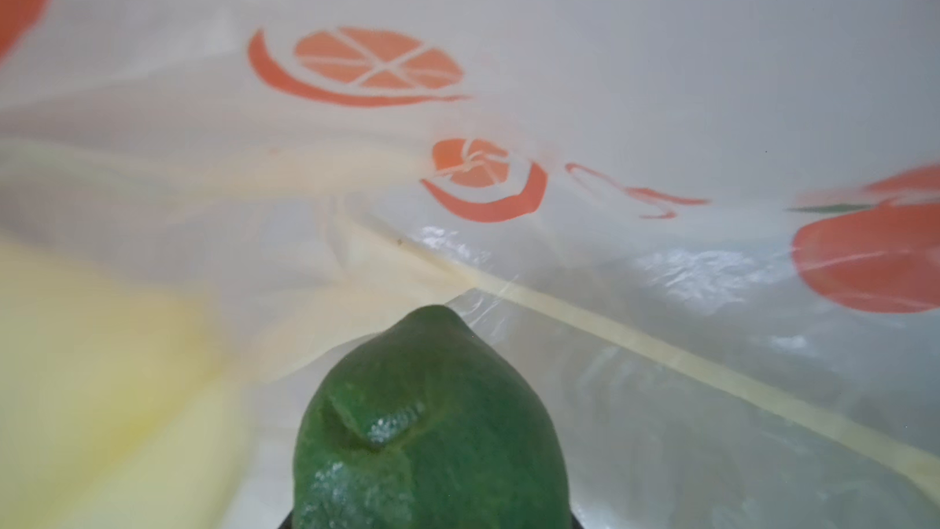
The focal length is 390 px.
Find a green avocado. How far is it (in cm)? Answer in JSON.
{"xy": [434, 515], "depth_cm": 6.3}
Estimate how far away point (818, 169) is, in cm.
16.3
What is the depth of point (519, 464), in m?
0.067
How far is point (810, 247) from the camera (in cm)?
15.9
